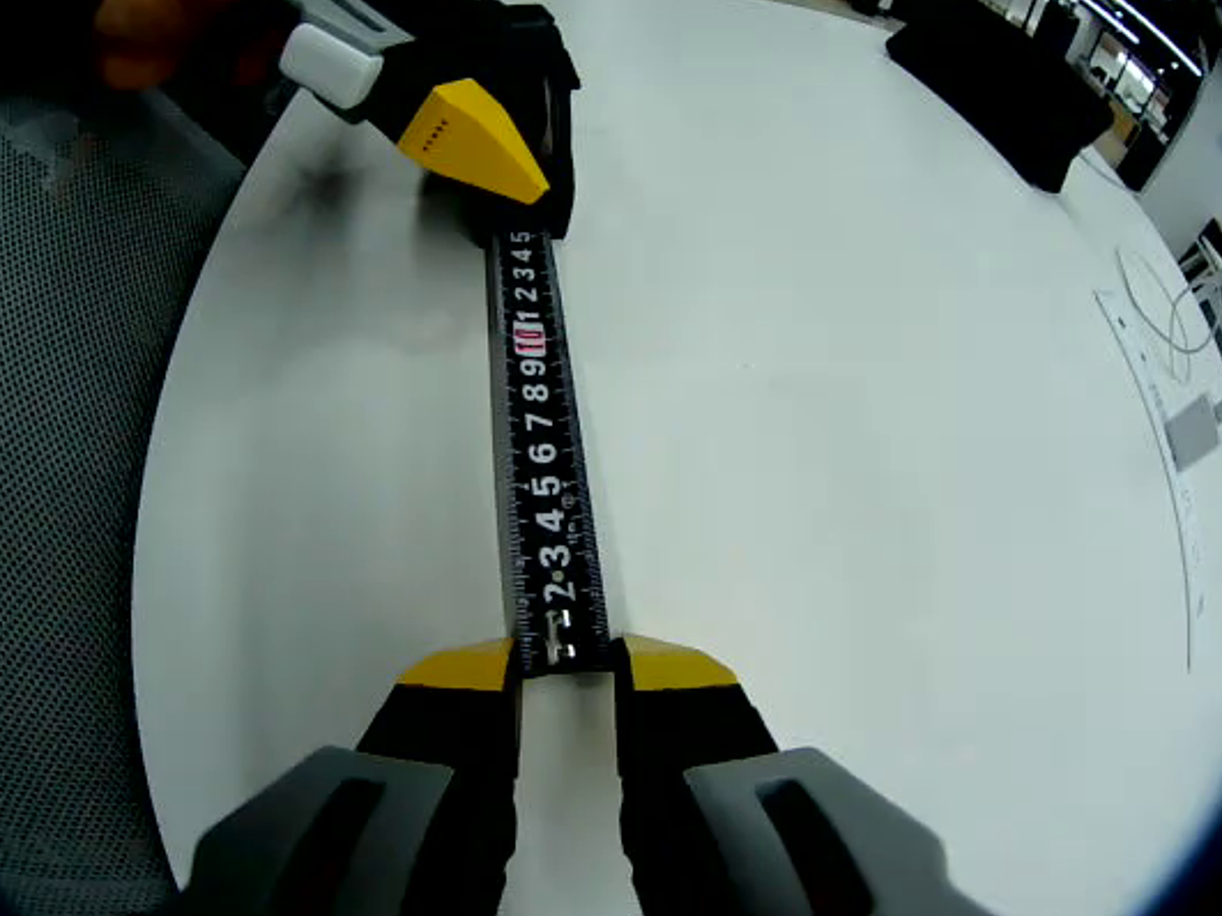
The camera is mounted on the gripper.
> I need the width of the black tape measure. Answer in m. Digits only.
0.025
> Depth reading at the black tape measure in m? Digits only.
0.126
